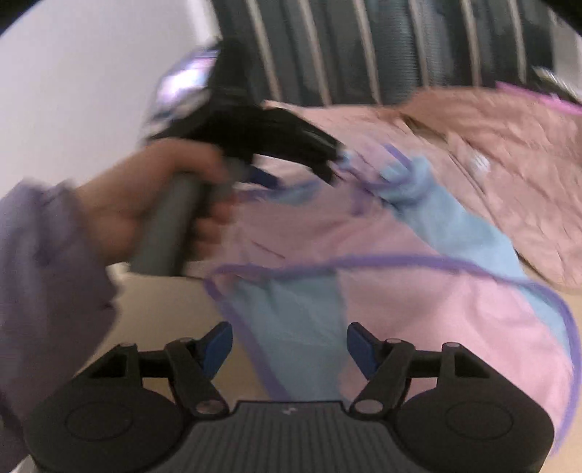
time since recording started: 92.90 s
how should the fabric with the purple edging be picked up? pinch a fold of it gently and lift slowly so it doesn't snag.
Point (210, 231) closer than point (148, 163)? no
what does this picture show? a pink and light blue cloth item with purple edging lies on a pale surface, with a hand holding a dark device over it and a black gripper at the bottom.
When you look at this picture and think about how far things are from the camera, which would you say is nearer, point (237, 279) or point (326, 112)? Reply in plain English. In this photo, of point (237, 279) and point (326, 112), the one closer to the camera is point (237, 279).
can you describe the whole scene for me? a soft pink and blue fabric item with purple trim is spread out on a pale surface, with more crinkled pink fabric behind it. on the left, someone in a purplish sleeve holds a dark handheld device. the background has a dark area with pale upright stripes, and black gripper fingers show at the bottom.
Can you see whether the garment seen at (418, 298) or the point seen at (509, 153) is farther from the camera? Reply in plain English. In terms of distance to the camera, between the garment seen at (418, 298) and the point seen at (509, 153) the larger belongs to the point seen at (509, 153).
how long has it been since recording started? 92.90 seconds
